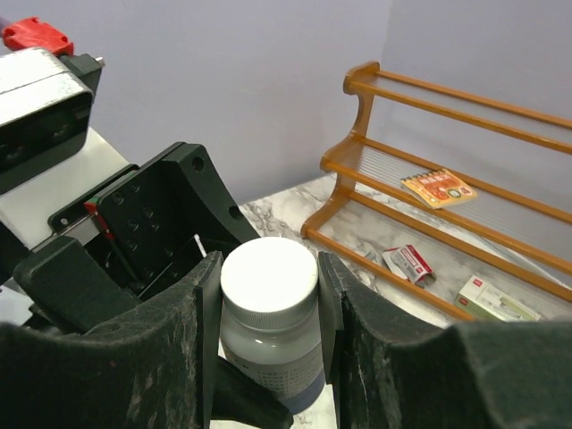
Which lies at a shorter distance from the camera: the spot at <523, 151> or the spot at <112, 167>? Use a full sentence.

Looking at the spot at <523, 151> and the spot at <112, 167>, the camera sits closer to the spot at <112, 167>.

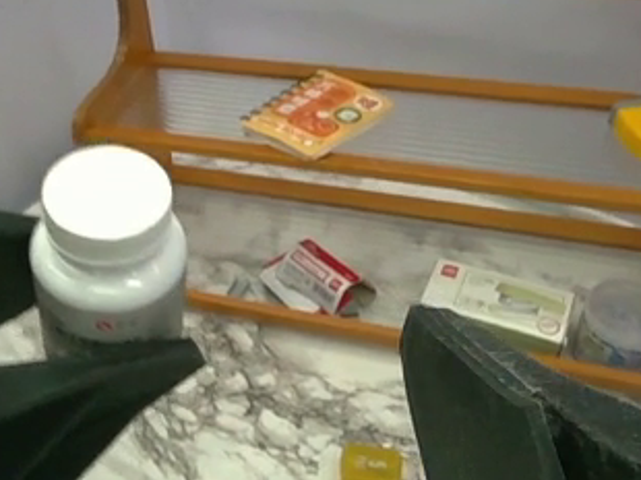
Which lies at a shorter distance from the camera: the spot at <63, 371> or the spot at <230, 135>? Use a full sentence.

Looking at the spot at <63, 371> and the spot at <230, 135>, the camera sits closer to the spot at <63, 371>.

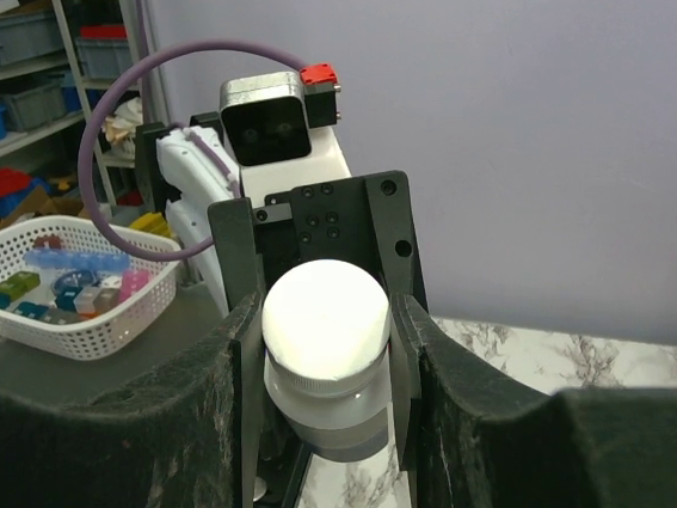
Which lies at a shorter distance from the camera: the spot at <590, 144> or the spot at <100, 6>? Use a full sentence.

Looking at the spot at <590, 144> and the spot at <100, 6>, the camera sits closer to the spot at <590, 144>.

